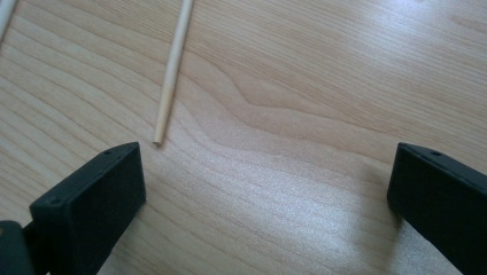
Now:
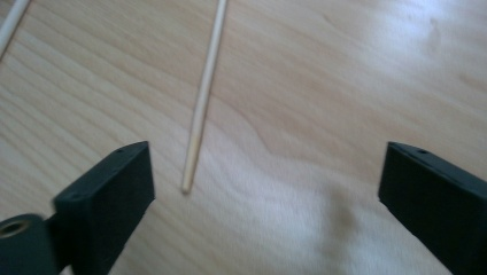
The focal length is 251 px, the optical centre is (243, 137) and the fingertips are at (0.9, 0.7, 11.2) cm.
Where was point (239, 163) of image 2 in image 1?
[214, 115]
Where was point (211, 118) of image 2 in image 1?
[185, 72]
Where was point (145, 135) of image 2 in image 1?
[120, 96]
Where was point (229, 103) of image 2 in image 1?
[203, 56]
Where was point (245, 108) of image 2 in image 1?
[220, 60]
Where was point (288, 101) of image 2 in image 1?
[268, 51]
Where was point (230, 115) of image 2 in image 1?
[205, 67]
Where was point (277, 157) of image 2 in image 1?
[257, 106]
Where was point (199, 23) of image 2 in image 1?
out of view
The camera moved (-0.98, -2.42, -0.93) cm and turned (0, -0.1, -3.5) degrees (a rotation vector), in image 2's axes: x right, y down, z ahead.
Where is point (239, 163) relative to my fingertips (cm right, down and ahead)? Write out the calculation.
Same point in image 1: (214, 115)
Lens distortion: small
Corrected for the turn = (214, 115) rotated by (0, 0.1, 3.5) degrees = (216, 113)
Parallax in y = 113 - 163 = -50 px
Pixels from centre = 113 - 137 = -24 px
Depth = (focal length × move down - pixels from centre × move ahead) / parallax = (251 × (-2.42) - (-24) × (-0.93)) / (-50) = (-607.42 - 22.32) / (-50) = -629.74 / (-50) = 12.6 cm
Right of the camera = (x - centre x) × depth / focal length = (239 - 243) × 12.6 / 251 = -0.2 cm
Down from the camera = (y - centre y) × depth / focal length = (163 - 137) × 12.6 / 251 = 1.3 cm
Offset = (right, down, depth) - fingertips = (-0.2, 1.3, 12.6) - (0.9, 0.7, 11.2) = (-1.1, 0.6, 1.4) cm
Between the fingers? maybe
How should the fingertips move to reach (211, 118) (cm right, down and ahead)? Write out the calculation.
Same point in image 1: (185, 72)
Lens distortion: small
Corrected for the turn = (185, 72) rotated by (0, 0.1, 3.5) degrees = (190, 69)
Parallax in y = 69 - 118 = -49 px
Pixels from centre = 69 - 137 = -68 px
Depth = (focal length × move down - pixels from centre × move ahead) / parallax = (251 × (-2.42) - (-68) × (-0.93)) / (-49) = (-607.42 - 63.24) / (-49) = -670.66 / (-49) = 13.7 cm
Right of the camera = (x - centre x) × depth / focal length = (211 - 243) × 13.7 / 251 = -1.7 cm
Down from the camera = (y - centre y) × depth / focal length = (118 - 137) × 13.7 / 251 = -1.0 cm
Offset = (right, down, depth) - fingertips = (-1.7, -1.0, 13.7) - (0.9, 0.7, 11.2) = (-2.6, -1.7, 2.5) cm
Between the fingers? no
